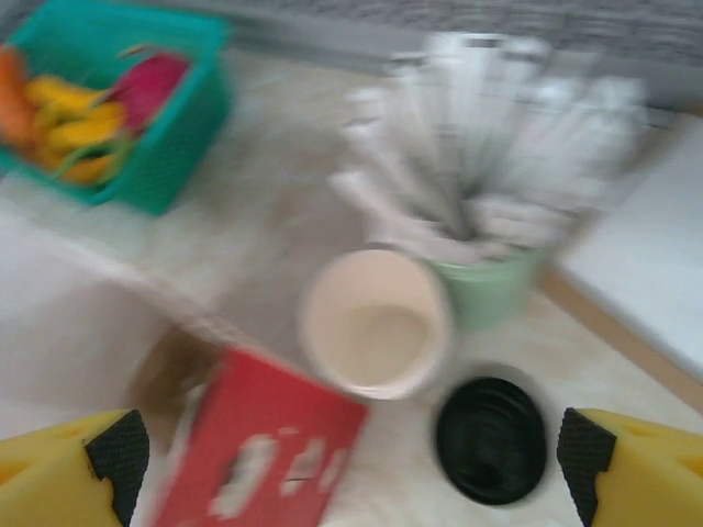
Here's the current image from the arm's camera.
Question: Based on the image, should the gripper go left or right to retreat from the mint-green cup?
Answer: left

Question: Ignoring left and right, is the mint-green cup up or down from the lid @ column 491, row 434 in the picture?
Answer: up

Question: Is a 0.08 meters forward movement of the gripper going to overshoot the lid with the fingertips? Answer yes or no.
Answer: no

